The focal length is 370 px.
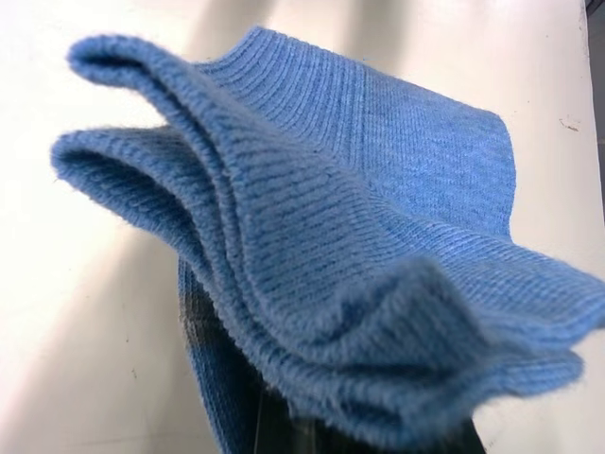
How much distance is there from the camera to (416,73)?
0.165 meters

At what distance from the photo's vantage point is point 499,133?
0.410 ft

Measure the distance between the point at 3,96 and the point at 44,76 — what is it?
0.67 inches

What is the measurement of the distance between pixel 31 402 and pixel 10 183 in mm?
73

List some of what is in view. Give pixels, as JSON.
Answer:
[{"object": "stacked blue layers", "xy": [358, 236]}]

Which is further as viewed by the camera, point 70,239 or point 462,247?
point 70,239

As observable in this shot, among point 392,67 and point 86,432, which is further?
point 392,67

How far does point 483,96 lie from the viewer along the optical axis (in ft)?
0.534

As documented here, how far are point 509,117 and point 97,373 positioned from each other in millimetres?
179

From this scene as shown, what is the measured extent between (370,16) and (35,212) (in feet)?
0.543

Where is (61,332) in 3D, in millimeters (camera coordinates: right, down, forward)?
(-70, 31, 107)

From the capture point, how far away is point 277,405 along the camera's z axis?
0.190 feet

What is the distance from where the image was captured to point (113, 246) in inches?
4.69

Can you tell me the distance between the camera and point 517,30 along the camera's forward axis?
0.187m

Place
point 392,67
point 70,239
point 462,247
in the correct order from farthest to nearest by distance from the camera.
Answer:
point 392,67, point 70,239, point 462,247

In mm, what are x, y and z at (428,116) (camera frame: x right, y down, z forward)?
(41, -36, 121)

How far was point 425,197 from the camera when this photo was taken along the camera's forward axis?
10.3 centimetres

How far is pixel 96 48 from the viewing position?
0.054m
